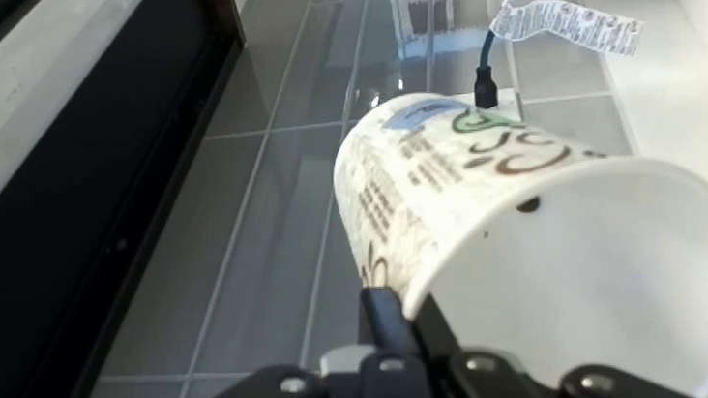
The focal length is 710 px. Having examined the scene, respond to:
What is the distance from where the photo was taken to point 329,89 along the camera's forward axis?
114.0 centimetres

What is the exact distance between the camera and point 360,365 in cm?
12.8

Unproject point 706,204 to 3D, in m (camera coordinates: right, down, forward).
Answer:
(0.082, 0.002, 0.177)

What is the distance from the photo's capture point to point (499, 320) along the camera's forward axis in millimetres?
227

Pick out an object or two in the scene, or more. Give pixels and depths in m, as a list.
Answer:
- cup [442, 181]: 0.173 m

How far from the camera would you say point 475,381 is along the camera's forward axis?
124 millimetres

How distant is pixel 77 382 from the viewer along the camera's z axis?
0.670 meters

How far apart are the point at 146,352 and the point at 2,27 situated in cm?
34.5

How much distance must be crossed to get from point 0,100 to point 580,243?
20.64 inches

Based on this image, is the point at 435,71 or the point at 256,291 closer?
the point at 256,291

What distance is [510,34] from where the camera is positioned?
94.8cm

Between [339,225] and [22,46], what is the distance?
390 millimetres

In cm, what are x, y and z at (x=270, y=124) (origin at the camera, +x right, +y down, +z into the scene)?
(-13.0, -11.4, 109.1)

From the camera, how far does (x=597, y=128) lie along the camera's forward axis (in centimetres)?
89.1

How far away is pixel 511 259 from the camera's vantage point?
23.0cm

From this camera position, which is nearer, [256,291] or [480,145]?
[480,145]

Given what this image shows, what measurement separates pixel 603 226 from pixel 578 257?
13 mm

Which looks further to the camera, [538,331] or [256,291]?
[256,291]
